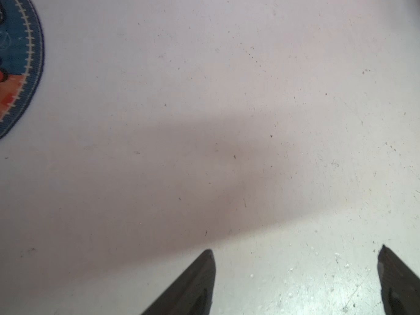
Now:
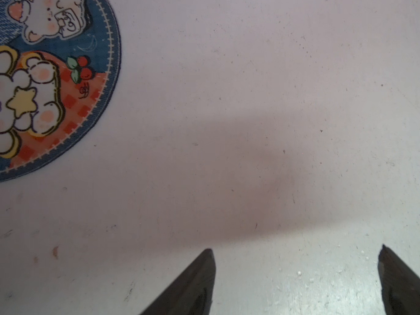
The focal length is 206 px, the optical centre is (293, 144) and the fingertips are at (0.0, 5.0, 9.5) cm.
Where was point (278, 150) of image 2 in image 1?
[228, 156]
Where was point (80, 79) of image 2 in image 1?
out of view
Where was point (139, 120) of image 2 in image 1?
[67, 128]
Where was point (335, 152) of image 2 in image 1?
[285, 156]
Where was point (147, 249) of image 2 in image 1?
[77, 272]
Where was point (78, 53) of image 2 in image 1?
out of view
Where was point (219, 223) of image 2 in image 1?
[164, 235]
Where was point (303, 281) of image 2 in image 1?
[256, 284]
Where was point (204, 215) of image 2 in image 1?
[148, 228]
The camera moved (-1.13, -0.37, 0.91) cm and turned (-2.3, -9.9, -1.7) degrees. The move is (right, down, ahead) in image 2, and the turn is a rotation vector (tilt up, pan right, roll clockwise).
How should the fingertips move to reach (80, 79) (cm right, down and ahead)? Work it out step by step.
Match in image 1: out of view, so can't triangulate
Depth by eye ≈ 16.4 cm
Right of the camera ≈ -17.0 cm
Down from the camera ≈ -4.9 cm
Offset = (right, down, depth) - fingertips = (-17.0, -4.9, 16.4) - (0.0, 5.0, 9.5) = (-17.0, -9.9, 6.9) cm
Between the fingers? no
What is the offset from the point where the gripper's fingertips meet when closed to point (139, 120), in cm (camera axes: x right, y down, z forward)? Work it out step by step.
Match in image 1: (67, 128)
Lens distortion: small
Corrected for the turn = (67, 128) rotated by (2.3, 9.9, 1.7) degrees = (133, 117)
Shift in x = 133 - 139 = -6 px, too small to triangulate
Depth by eye ≈ 16.5 cm
Right of the camera = (x - centre x) * depth / focal length = (139 - 293) * 16.5 / 206 = -12.3 cm
Down from the camera = (y - centre y) * depth / focal length = (120 - 144) * 16.5 / 206 = -1.9 cm
Offset = (right, down, depth) - fingertips = (-12.3, -1.9, 16.5) - (0.0, 5.0, 9.5) = (-12.3, -6.9, 7.0) cm
Between the fingers? no
